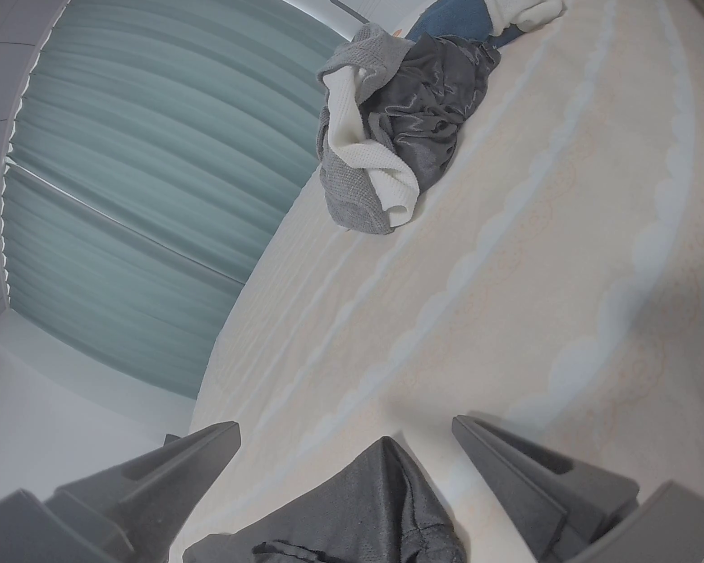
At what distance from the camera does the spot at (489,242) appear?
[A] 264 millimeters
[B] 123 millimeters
B
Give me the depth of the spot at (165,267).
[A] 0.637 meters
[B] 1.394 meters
B
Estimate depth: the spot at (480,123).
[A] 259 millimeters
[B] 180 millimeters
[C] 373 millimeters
B
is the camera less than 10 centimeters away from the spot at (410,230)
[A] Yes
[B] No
B
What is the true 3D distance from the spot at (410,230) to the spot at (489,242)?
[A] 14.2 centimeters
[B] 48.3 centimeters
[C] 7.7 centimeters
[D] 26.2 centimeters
C
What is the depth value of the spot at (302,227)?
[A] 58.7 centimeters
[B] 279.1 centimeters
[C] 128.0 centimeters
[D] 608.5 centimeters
A
